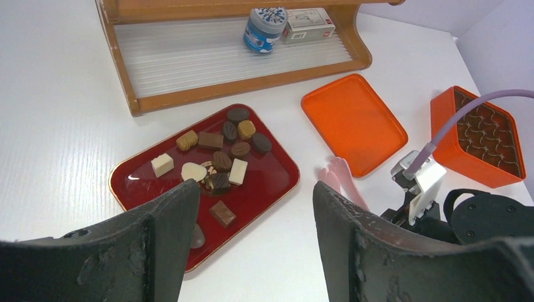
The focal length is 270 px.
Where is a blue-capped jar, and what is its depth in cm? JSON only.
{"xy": [267, 19], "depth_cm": 45.3}
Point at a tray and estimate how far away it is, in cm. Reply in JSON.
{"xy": [360, 129], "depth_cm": 53.7}
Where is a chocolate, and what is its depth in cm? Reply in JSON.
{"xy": [221, 213], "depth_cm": 37.3}
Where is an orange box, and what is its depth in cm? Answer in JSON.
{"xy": [479, 148], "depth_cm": 57.0}
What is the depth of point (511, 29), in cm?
71.0
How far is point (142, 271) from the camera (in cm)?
8.1
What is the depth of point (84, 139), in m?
0.369
